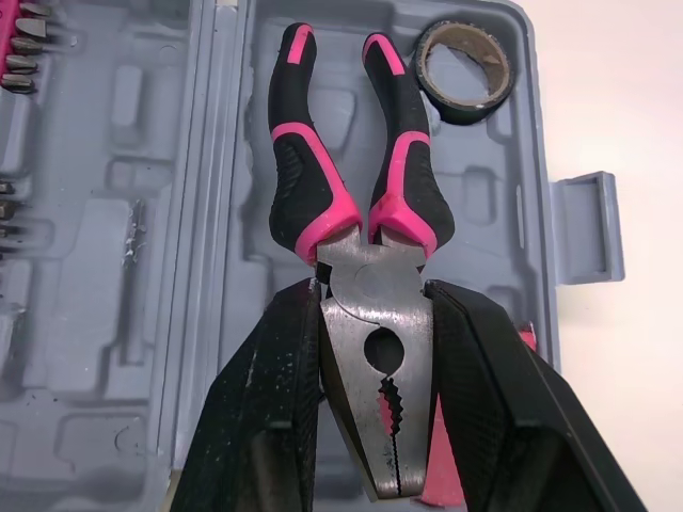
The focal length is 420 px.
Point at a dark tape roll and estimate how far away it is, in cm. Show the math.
Pixel: (471, 40)
Edges: (432, 24), (491, 112)
Apparent size = sqrt((491 - 432)^2 + (112 - 24)^2) = 106 px
Physical size: about 4.3 cm
Distance = focal length * physical size / apparent size = 420 * 4.3 / 106 = 17.0 cm
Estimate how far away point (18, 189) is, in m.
0.14
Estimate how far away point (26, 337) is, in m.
0.13
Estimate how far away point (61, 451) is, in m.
0.13
